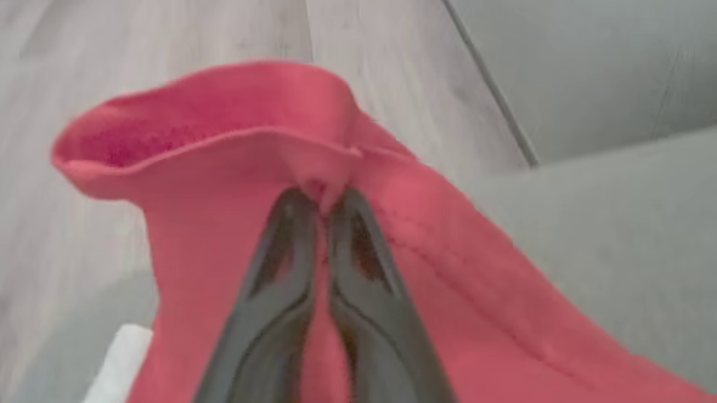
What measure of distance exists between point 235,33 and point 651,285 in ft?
3.771

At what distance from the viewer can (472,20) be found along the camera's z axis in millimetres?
859

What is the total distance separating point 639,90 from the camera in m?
0.499

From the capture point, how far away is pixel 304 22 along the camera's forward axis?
1254 mm

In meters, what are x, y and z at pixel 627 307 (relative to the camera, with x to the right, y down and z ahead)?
(0.117, 0.046, 0.270)

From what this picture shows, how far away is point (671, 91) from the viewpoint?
1.581ft

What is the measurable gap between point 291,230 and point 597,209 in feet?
0.859

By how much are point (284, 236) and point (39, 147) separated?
115.6cm

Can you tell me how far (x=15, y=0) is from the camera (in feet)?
5.330

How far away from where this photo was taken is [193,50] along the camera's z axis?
1247 millimetres

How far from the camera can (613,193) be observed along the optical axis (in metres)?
0.329

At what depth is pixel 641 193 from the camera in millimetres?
324

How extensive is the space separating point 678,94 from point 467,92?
0.531 metres

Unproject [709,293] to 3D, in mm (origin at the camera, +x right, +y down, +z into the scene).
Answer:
(151, 39, 268)

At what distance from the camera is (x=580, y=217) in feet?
1.043

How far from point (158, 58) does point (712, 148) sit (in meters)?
1.132

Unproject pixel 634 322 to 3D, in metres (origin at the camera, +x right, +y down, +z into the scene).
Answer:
(0.117, 0.051, 0.264)
